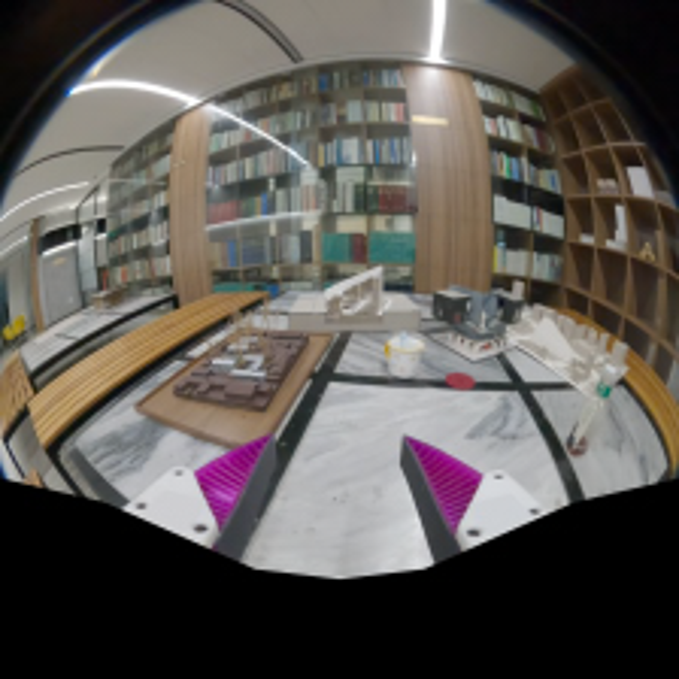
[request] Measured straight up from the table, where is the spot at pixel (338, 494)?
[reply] Approx. 0.0 centimeters.
